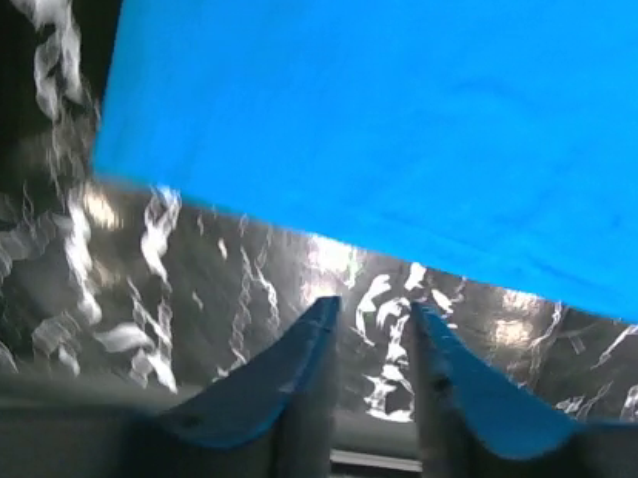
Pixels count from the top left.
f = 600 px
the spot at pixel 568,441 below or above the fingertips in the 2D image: below
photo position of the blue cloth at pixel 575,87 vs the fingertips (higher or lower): higher
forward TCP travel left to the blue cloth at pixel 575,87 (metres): 0.145
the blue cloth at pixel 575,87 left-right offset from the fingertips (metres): 0.088 right
